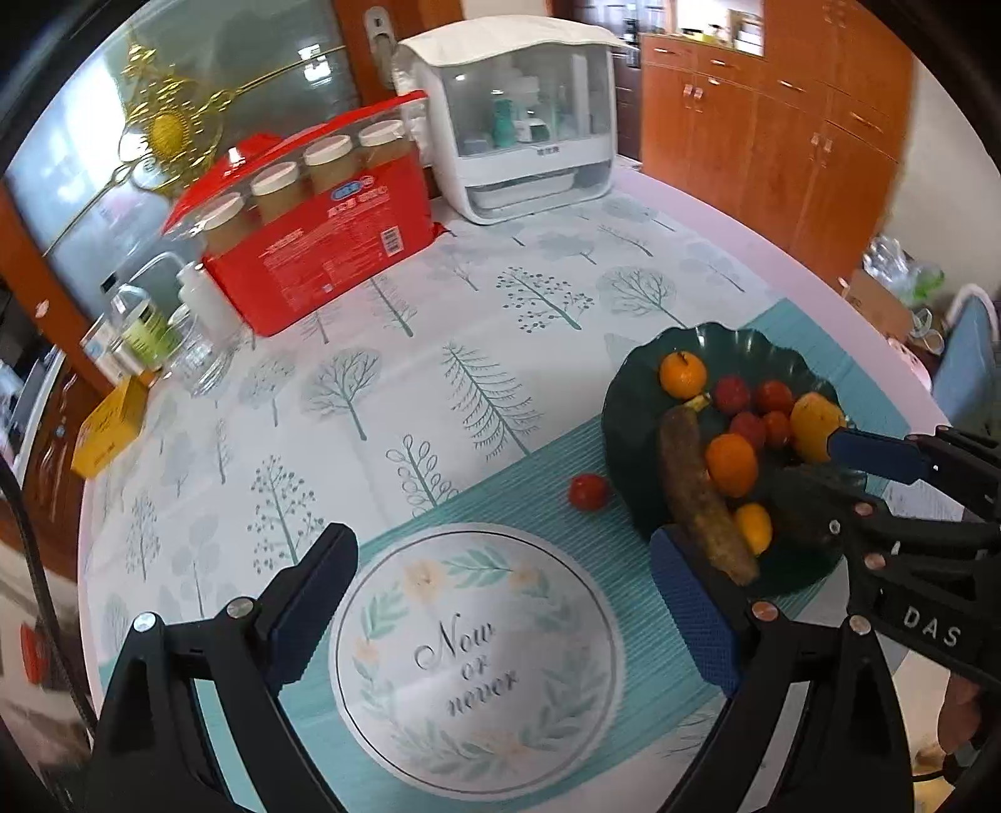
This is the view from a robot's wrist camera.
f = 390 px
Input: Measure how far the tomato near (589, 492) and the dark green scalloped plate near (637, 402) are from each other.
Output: 8.8 centimeters
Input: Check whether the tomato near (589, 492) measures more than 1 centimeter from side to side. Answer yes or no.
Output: yes
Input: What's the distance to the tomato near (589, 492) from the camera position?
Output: 25.0 centimeters
